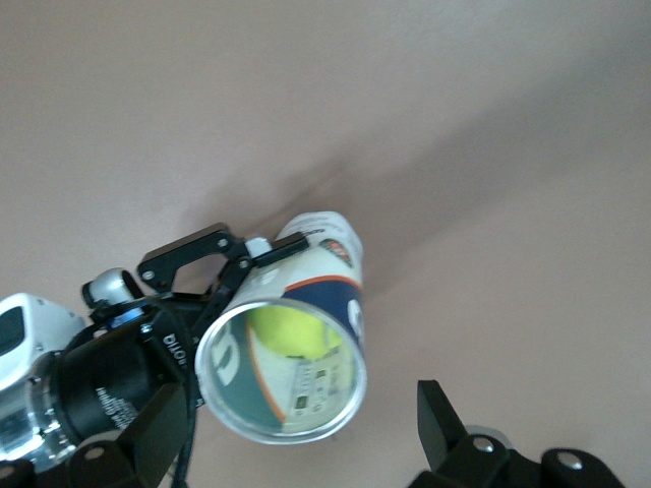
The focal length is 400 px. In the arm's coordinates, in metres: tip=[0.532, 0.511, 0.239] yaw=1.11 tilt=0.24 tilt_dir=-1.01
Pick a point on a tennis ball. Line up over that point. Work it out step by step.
Tennis ball: pixel (290, 337)
Going straight down, the gripper lands at: (344, 230)
Gap right in the picture ~ -0.025 m
Gap up in the picture ~ -0.029 m
Picture right, in the arm's axes = (cos(yaw), sin(yaw)) = (cos(1.11), sin(1.11)) = (0.445, 0.896)
Picture up, in the arm's axes = (-sin(yaw), cos(yaw)) = (-0.896, 0.445)
Move = gap right * picture right + gap up * picture up = -0.025 * (0.445, 0.896) + (-0.029) * (-0.896, 0.445) = (0.015, -0.035) m
Goal = tip + move = (0.532, 0.511) + (0.015, -0.035) = (0.547, 0.476) m
Length of the move = sqrt(0.015**2 + (-0.035)**2) = 0.038 m
Lined up before the move (within 0.02 m)? 0.038 >= 0.02, so no
